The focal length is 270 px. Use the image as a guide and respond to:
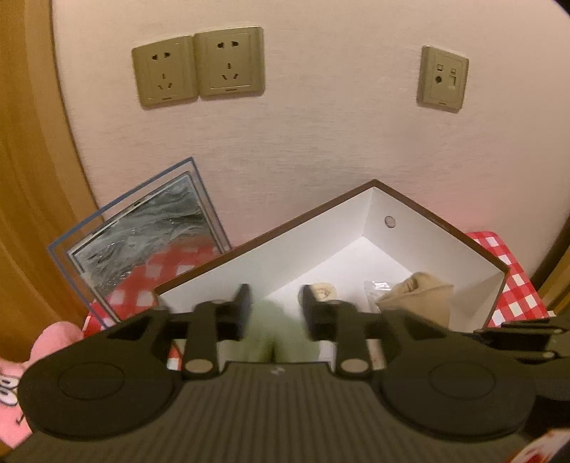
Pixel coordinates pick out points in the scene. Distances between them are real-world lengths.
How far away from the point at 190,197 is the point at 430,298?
0.29 m

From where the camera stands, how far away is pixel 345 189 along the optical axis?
0.39 metres

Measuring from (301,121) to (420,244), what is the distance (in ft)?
0.79

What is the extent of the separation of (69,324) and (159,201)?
192 mm

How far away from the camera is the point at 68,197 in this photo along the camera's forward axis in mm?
305

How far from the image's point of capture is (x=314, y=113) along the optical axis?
1.047 feet

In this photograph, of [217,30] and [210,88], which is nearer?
[217,30]

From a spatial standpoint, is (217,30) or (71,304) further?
(71,304)

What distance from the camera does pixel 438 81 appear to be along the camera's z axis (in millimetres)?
278

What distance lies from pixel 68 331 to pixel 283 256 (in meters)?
0.28

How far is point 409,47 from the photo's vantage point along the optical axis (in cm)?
25.6

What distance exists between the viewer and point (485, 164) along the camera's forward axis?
0.36 meters

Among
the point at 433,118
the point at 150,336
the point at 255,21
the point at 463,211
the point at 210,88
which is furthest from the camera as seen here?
the point at 463,211

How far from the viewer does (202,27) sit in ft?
0.80

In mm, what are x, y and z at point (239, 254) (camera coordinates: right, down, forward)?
(-38, 29, 274)

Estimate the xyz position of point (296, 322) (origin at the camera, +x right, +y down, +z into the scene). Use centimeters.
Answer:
(2.5, 12.1, 31.8)

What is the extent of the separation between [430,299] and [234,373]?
160mm

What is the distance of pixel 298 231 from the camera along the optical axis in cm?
31.1

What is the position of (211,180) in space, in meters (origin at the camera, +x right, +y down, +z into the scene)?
(-0.094, -0.065, 0.372)

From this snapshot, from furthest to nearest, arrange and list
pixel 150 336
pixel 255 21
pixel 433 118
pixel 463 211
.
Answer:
pixel 463 211 > pixel 433 118 > pixel 255 21 > pixel 150 336

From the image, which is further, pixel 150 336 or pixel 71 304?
pixel 71 304

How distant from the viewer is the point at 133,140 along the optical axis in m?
0.33

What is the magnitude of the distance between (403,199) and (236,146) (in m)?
0.24
